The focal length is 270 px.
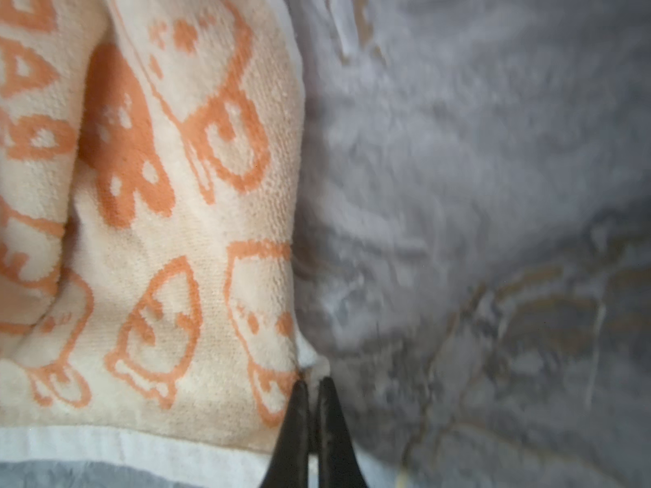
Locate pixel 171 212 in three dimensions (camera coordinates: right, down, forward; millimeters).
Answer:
(-58, -11, 99)

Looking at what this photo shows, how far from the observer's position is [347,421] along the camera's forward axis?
9.7 centimetres

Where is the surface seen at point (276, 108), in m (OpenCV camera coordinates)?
(-0.015, -0.038, 0.079)

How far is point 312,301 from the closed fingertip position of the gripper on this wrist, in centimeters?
3.0

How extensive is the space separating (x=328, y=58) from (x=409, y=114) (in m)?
0.033

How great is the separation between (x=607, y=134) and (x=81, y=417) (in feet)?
0.723

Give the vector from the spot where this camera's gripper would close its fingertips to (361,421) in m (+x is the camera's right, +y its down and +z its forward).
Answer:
(0.018, 0.009, 0.001)

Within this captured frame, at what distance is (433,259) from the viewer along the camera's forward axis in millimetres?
87

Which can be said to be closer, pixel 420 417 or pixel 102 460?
pixel 420 417

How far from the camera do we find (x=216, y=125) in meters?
0.079

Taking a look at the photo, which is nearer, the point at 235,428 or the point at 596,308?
the point at 596,308

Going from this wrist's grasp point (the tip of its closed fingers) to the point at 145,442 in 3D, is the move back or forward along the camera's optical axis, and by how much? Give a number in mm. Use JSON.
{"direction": "forward", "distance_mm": 22}

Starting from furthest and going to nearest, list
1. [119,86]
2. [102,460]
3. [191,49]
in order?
[102,460] → [119,86] → [191,49]

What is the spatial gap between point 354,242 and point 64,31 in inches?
4.64

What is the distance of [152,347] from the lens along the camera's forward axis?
0.351 feet

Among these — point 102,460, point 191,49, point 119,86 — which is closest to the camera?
point 191,49

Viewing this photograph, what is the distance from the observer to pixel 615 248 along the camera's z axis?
0.076 m

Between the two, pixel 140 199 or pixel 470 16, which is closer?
pixel 470 16

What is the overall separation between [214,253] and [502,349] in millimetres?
97

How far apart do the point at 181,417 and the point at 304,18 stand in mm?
149

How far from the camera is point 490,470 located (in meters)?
0.087

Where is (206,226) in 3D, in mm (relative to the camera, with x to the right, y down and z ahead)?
(-43, -6, 94)

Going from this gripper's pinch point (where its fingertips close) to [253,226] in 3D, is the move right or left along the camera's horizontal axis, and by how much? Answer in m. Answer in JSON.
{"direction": "left", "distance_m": 0.017}

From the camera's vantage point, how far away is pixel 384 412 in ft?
0.308

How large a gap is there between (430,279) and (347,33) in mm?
79

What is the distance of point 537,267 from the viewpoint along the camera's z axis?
0.264 ft

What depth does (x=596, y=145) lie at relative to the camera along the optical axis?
7.5cm
